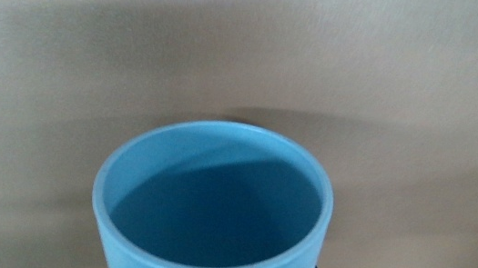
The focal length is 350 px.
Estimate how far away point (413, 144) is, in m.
0.164
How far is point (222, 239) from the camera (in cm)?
16.6
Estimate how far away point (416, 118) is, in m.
0.159
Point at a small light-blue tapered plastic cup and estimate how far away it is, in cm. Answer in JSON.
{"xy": [214, 209], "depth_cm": 15.9}
